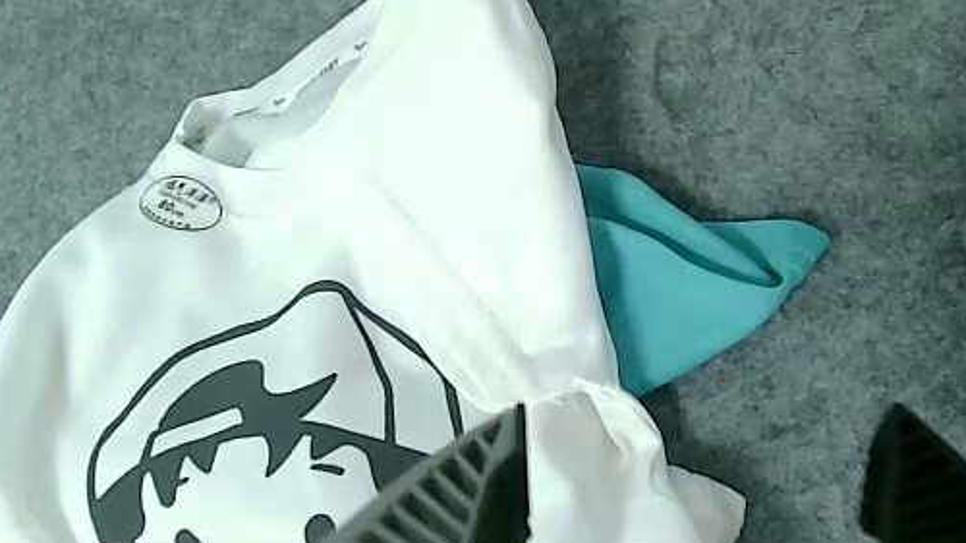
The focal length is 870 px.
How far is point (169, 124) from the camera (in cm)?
38.0
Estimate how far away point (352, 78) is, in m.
0.29
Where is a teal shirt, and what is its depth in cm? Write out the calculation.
Location: (688, 283)
Edges: (651, 390), (699, 221)
Size in pixels = √((699 - 651)² + (390 - 221)²) = 176 px
Physical size ≈ 5.8 cm
Depth = focal length · physical size / size in pixels = 870 · 5.8 / 176 = 28.7 cm
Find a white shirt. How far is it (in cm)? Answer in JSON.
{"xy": [294, 389], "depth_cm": 26.6}
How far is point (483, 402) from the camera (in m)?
0.27
